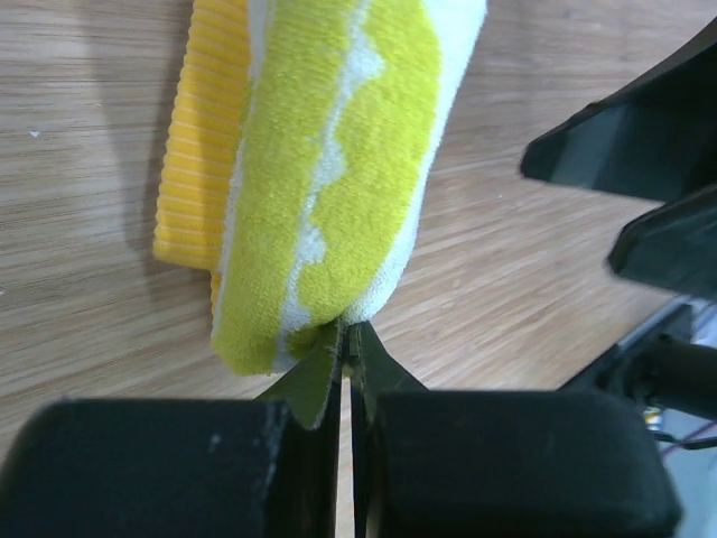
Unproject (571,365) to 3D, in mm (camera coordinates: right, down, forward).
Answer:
(157, 70, 324)

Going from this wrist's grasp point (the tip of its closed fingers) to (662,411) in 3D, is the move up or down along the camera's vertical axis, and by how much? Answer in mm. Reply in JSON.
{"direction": "down", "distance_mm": 111}

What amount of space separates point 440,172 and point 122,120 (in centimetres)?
13.7

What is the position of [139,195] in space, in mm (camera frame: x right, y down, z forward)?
(-66, -23, 132)

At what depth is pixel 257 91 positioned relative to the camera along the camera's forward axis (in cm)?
10.3

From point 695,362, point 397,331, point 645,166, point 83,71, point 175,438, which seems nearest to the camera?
point 175,438

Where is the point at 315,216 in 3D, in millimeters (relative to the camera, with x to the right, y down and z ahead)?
(-11, -14, 109)

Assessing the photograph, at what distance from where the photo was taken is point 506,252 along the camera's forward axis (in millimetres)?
254

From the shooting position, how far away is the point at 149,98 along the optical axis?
0.130 meters

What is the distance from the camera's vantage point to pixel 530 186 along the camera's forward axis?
0.856 feet

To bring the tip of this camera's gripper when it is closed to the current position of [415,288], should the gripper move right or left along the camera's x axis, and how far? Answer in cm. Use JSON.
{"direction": "right", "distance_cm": 3.0}

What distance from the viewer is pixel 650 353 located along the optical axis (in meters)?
0.386

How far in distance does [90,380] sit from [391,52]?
0.406ft

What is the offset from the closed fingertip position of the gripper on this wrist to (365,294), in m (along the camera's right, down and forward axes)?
(0.005, -0.012, -0.025)

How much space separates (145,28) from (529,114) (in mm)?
203

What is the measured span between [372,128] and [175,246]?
6.9 cm

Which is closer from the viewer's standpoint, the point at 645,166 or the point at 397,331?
the point at 645,166

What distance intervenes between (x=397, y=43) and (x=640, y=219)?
0.225ft

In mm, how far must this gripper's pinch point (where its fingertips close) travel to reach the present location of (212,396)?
55

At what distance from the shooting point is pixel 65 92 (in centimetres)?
11.7

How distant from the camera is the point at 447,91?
0.357ft

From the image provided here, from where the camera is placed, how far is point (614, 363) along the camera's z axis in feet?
1.184

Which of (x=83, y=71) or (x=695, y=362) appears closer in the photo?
(x=83, y=71)

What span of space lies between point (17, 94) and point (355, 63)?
0.088m

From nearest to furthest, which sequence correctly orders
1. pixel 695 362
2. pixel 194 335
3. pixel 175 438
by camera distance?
pixel 175 438, pixel 194 335, pixel 695 362

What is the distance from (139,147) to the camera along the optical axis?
0.130 meters

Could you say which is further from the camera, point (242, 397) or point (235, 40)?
point (242, 397)
